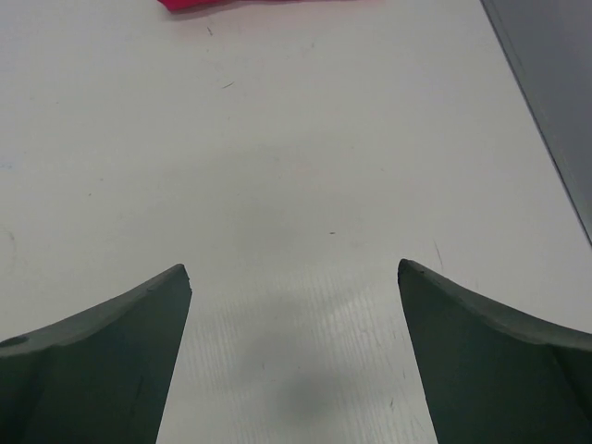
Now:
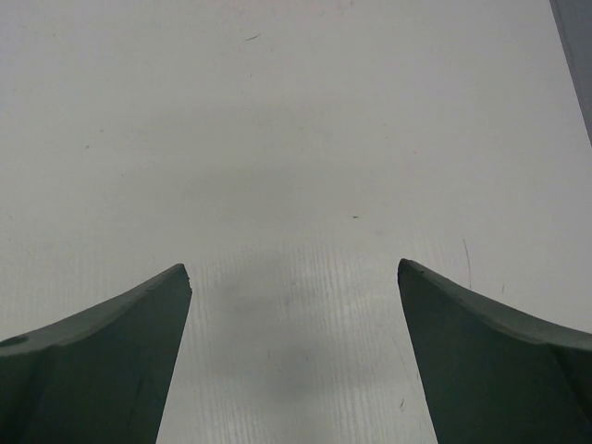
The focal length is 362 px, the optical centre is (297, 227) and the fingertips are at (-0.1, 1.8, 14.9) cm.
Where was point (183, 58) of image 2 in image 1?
[169, 110]
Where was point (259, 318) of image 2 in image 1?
[251, 333]
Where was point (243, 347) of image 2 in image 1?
[238, 361]
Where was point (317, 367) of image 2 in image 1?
[309, 374]
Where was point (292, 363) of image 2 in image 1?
[285, 373]
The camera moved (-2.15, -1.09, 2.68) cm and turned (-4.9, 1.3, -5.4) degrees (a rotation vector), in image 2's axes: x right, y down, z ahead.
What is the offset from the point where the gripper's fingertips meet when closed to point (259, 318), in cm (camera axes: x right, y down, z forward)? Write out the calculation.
In image 1: (251, 333)
Lens distortion: small
Corrected for the turn = (251, 333) rotated by (4.9, -1.3, 5.4) degrees = (235, 295)
Parallax in x = 235 − 259 = -24 px
Pixels from centre = 235 − 297 = -62 px
Depth = (focal length × move right − pixels from centre × move ahead) ÷ parallax = (362 × (-2.15) − (-62) × 2.68) ÷ (-24) = (-778.3 − (-166.16)) ÷ (-24) = -612.14 ÷ (-24) = 25.5 cm
Right of the camera = (x − centre x) × depth ÷ focal length = (259 − 297) × 25.5 ÷ 362 = -2.7 cm
Down from the camera = (y − centre y) × depth ÷ focal length = (318 − 227) × 25.5 ÷ 362 = 6.4 cm
From the fingertips = (right, down, depth) − fingertips = (-2.7, 6.4, 25.5) − (-0.1, 1.8, 14.9) = (-2.6, 4.6, 10.6) cm
Between the fingers? no
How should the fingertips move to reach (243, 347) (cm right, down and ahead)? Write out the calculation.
In image 1: (238, 361)
Lens distortion: small
Corrected for the turn = (238, 361) rotated by (4.9, -1.3, 5.4) degrees = (221, 321)
Parallax in y = 321 − 347 = -26 px
Pixels from centre = 321 − 227 = 94 px
Depth = (focal length × move down − pixels from centre × move ahead) ÷ parallax = (362 × (-1.09) − 94 × 2.68) ÷ (-26) = (-394.58 − 251.92) ÷ (-26) = -646.5 ÷ (-26) = 24.9 cm
Right of the camera = (x − centre x) × depth ÷ focal length = (243 − 297) × 24.9 ÷ 362 = -3.7 cm
Down from the camera = (y − centre y) × depth ÷ focal length = (347 − 227) × 24.9 ÷ 362 = 8.3 cm
From the fingertips = (right, down, depth) − fingertips = (-3.7, 8.3, 24.9) − (-0.1, 1.8, 14.9) = (-3.6, 6.5, 10.0) cm
Between the fingers? no
